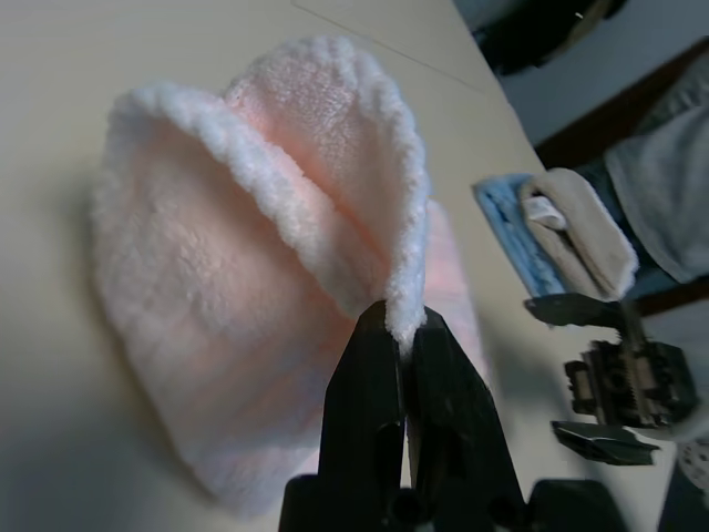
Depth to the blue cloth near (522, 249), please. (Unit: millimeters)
462
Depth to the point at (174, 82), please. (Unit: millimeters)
271
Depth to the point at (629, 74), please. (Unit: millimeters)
1479
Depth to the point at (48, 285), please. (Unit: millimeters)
182
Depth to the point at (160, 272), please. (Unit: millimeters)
144
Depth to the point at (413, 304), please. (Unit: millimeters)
101
